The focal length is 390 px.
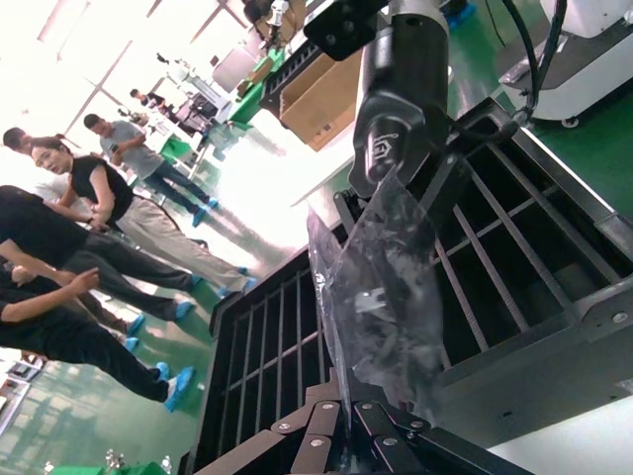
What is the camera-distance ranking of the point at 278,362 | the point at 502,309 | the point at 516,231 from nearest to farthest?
1. the point at 516,231
2. the point at 502,309
3. the point at 278,362

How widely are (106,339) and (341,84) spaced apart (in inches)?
74.56

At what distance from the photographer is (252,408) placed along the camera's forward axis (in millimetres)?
550

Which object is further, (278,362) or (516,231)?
(278,362)

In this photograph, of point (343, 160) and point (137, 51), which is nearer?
point (343, 160)

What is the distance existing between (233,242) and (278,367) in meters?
2.858

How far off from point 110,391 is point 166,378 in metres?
1.229

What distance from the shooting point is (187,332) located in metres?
2.932

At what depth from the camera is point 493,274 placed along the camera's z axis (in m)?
0.388

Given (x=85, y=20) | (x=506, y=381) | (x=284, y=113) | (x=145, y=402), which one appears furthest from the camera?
(x=85, y=20)

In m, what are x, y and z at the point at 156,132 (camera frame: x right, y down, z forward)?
(-2.656, -1.742, 6.497)

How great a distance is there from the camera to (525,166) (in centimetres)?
44.9

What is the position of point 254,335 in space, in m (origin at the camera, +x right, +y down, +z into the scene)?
(-0.100, 0.167, 0.649)

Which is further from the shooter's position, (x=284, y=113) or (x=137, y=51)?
(x=137, y=51)

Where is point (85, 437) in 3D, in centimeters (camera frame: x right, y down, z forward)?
(-188.0, 165.7, 314.7)

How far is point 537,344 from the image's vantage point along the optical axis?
0.982ft

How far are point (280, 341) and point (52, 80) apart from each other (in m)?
7.789

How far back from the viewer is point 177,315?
10.116 ft

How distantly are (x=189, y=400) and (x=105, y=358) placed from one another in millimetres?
574

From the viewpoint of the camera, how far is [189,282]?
315.2 cm

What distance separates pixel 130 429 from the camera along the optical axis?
2.689 metres

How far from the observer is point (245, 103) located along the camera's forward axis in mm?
2835

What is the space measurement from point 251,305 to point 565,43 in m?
1.538
